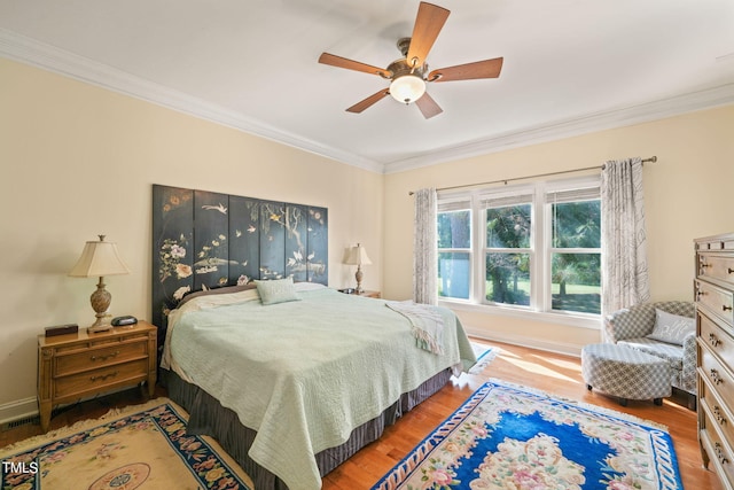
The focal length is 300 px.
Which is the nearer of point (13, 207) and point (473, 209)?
point (13, 207)

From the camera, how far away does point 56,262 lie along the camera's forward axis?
7.94 ft

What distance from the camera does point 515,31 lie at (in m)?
2.10

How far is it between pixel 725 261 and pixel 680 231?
7.58 feet

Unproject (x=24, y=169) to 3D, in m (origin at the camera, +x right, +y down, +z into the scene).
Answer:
(-2.60, -0.58, 2.30)

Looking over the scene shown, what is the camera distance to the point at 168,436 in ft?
6.84

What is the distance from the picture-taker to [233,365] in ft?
5.95

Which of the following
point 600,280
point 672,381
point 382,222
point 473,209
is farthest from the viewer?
point 382,222

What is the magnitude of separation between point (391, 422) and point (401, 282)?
10.5ft

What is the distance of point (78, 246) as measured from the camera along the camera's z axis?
252 cm

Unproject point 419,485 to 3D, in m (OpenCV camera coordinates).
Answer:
(0.29, 1.33, 1.67)

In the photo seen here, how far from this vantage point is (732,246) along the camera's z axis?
1.32 metres

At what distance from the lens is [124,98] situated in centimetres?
276

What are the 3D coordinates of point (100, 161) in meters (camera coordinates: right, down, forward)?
(-2.31, -0.73, 2.63)

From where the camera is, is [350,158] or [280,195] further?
[350,158]

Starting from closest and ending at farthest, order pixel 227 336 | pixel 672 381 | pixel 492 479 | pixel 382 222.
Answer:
1. pixel 492 479
2. pixel 227 336
3. pixel 672 381
4. pixel 382 222

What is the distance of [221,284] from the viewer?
3299 mm

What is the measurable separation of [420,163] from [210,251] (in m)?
3.46

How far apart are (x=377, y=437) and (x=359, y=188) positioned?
3797 mm

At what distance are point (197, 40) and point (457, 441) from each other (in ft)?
11.1

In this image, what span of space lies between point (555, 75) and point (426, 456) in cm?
317

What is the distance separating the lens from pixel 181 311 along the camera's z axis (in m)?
2.71

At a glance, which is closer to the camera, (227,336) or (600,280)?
(227,336)
